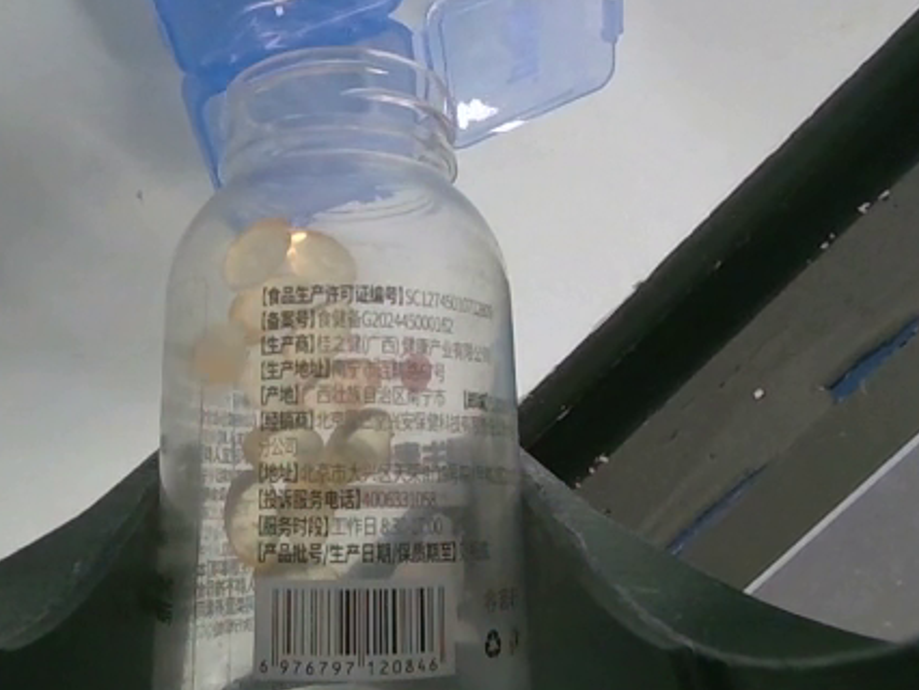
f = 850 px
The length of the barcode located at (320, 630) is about 2.3cm.
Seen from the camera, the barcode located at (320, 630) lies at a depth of 9.8cm.
